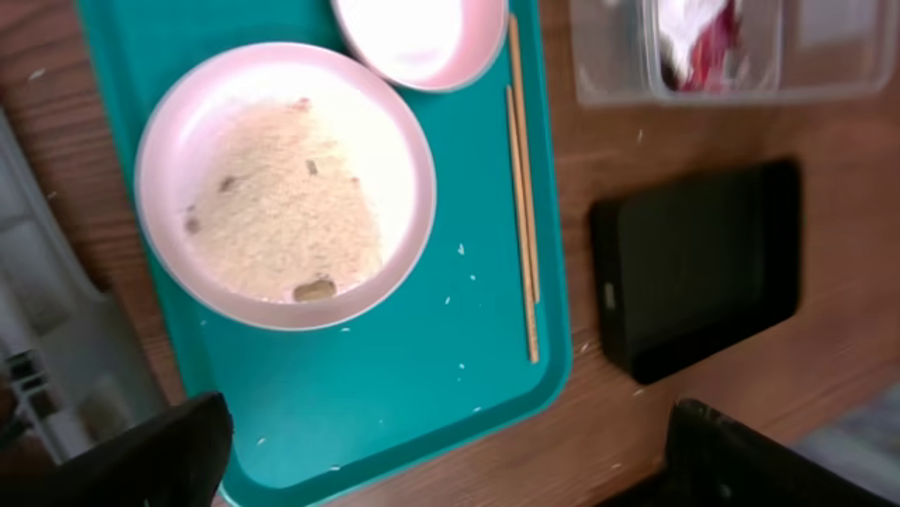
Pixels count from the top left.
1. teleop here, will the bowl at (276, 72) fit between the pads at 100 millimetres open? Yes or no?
no
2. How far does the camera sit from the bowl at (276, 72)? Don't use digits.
two hundred ninety-two millimetres
